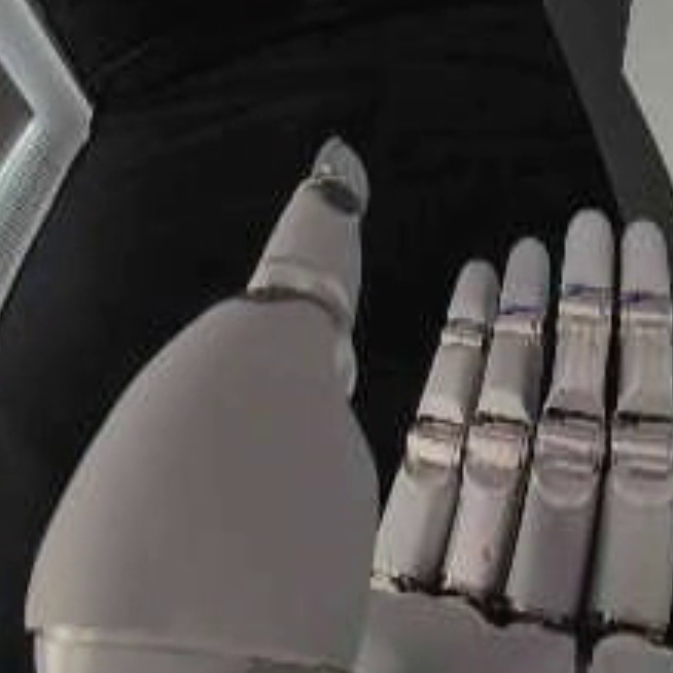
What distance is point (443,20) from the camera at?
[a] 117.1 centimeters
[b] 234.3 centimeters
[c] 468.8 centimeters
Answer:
[a]
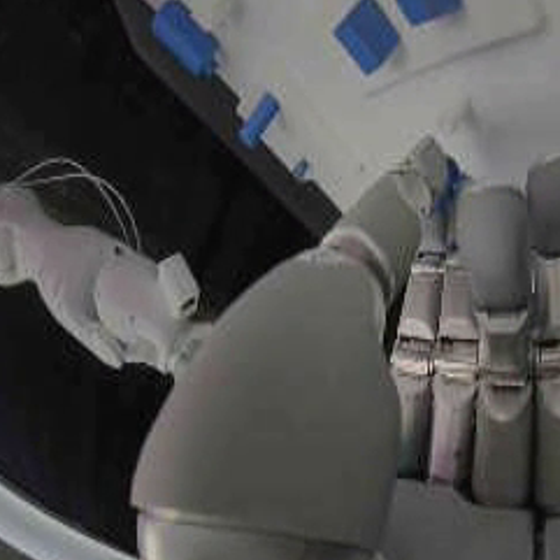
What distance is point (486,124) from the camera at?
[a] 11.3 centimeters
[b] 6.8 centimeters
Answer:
[a]
